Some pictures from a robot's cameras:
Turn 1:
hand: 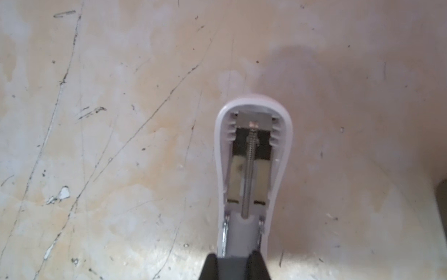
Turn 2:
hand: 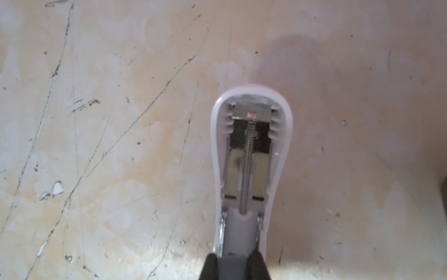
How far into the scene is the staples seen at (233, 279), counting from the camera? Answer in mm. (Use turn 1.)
Approximately 88 mm.
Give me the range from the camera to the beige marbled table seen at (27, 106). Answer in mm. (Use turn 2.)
Approximately 133 mm.
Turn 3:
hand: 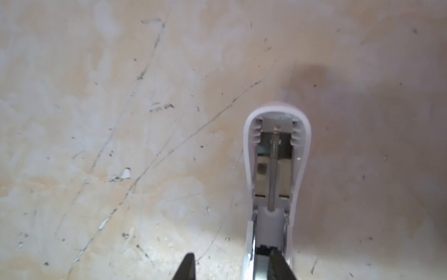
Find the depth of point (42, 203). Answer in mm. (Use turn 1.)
Approximately 141 mm.
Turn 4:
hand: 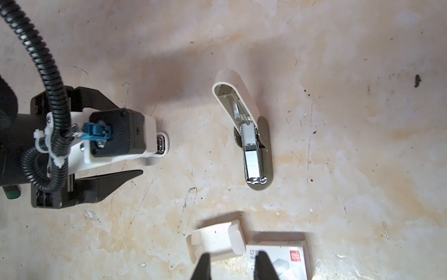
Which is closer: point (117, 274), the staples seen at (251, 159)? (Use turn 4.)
The staples seen at (251, 159).
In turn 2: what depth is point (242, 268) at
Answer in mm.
Approximately 87 mm.
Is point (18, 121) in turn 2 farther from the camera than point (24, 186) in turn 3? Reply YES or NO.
NO.
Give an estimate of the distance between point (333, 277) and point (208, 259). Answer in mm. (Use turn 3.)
Approximately 70 mm.
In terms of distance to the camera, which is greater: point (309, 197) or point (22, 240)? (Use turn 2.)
Point (22, 240).
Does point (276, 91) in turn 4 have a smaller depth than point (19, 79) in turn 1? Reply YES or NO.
NO.
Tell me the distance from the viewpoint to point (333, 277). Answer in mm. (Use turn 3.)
Approximately 134 mm.
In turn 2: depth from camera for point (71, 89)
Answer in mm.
Approximately 129 mm.
